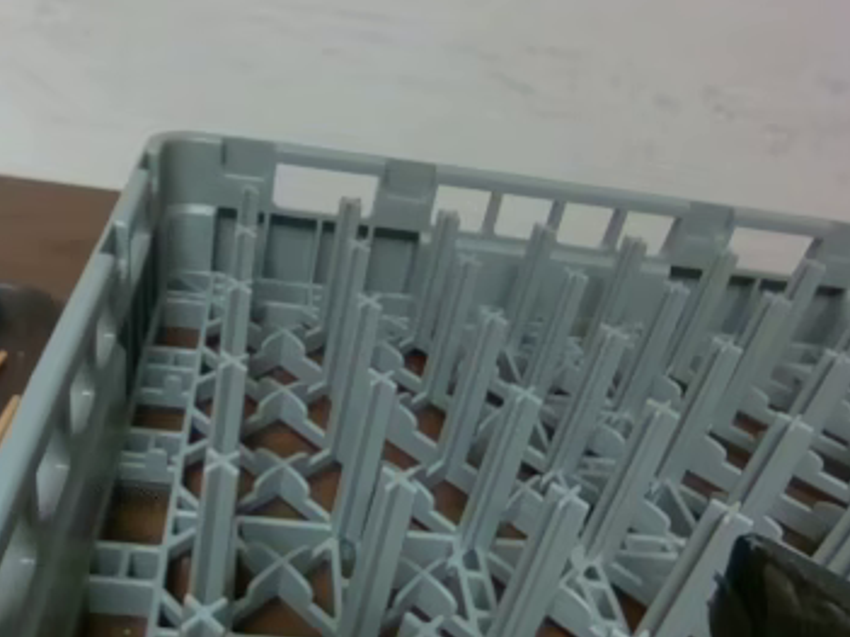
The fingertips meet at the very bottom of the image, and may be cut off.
remaining end effector advance to the black tray at <1, 313>?
A. 110 millimeters B. 317 millimeters C. 187 millimeters
B
Say whether the arm needs to shift left or right to align with the black tray at <1, 313>.
A. right B. left
B
